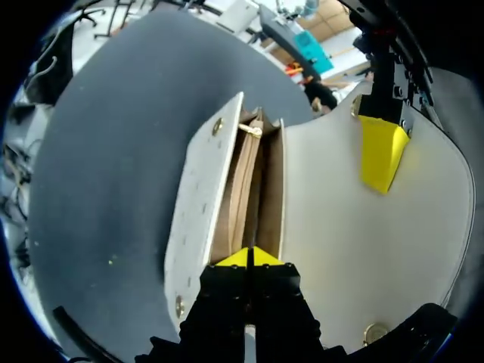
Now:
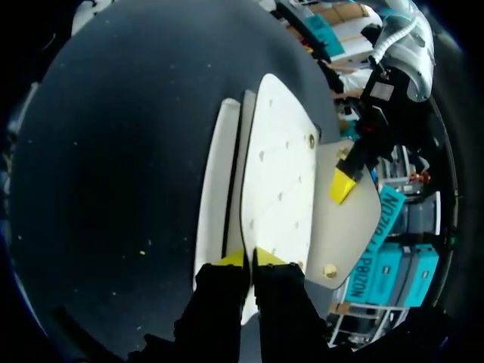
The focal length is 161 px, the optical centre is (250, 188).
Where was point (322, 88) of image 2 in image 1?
[299, 112]
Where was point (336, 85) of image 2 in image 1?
[329, 102]
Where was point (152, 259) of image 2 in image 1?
[116, 266]
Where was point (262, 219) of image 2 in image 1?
[175, 250]
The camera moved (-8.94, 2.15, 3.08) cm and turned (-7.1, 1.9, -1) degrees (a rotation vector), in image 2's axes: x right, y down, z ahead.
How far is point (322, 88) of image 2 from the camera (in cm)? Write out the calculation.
Same point in image 1: (299, 112)
Lens distortion: too large to triangulate
Estimated depth ≈ 43.3 cm
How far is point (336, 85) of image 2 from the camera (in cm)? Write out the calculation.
Same point in image 1: (329, 102)
Lens distortion: too large to triangulate
Estimated depth ≈ 132.9 cm
